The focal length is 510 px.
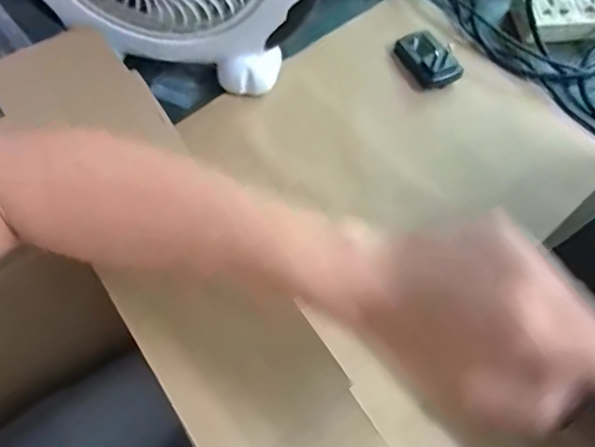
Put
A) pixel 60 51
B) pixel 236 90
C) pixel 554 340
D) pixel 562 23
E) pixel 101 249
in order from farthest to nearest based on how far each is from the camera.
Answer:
pixel 562 23 > pixel 236 90 > pixel 60 51 > pixel 101 249 > pixel 554 340

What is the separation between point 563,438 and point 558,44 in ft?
1.36

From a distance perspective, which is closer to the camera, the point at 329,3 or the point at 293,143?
the point at 293,143

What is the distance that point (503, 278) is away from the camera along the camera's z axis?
0.24m

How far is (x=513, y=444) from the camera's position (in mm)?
366

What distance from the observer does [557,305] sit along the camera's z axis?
232mm

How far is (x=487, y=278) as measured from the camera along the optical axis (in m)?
0.24

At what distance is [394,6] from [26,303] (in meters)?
0.49

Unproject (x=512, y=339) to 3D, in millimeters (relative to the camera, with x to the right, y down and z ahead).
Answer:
(96, 52, 233)

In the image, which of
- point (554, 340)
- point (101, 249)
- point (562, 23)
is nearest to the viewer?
point (554, 340)

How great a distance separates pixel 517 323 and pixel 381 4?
43.5 cm

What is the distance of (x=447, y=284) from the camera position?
0.25 meters

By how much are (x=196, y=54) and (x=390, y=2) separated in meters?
0.23

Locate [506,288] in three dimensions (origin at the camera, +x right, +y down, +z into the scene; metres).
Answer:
(0.095, 0.029, 0.238)

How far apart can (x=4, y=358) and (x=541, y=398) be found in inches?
18.72

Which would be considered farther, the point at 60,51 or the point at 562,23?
the point at 562,23

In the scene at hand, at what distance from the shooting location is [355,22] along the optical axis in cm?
55.4

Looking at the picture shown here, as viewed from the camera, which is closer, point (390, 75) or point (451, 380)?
point (451, 380)

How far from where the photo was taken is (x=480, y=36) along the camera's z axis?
54.5 centimetres

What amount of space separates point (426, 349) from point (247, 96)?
1.060 feet

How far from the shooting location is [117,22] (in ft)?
1.47

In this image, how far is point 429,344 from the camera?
24.8 cm

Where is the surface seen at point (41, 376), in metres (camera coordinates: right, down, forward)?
(-0.260, 0.156, 0.514)
